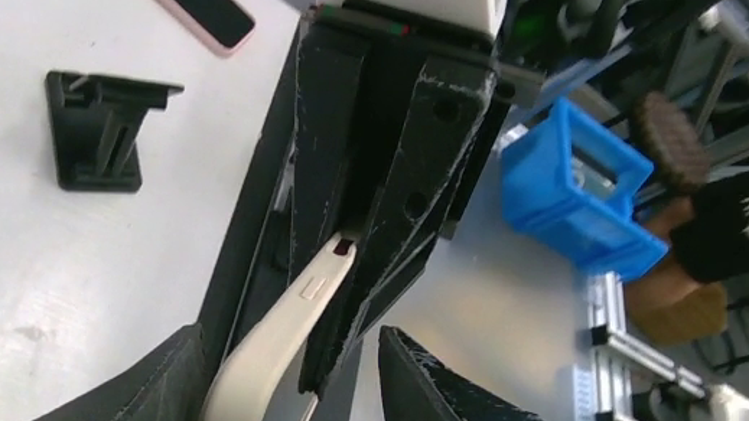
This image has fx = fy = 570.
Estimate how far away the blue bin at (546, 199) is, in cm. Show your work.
True span ≈ 25.1 cm
Edges: (512, 143), (663, 254)
Span in the image = √((663 − 512)² + (254 − 143)²) = 187 px
Distance = focal length × true span / span in the image = 570 × 25.1 / 187 = 76.5 cm
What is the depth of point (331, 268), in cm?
17.5
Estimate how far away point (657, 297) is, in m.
2.46
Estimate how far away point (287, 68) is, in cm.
66.1
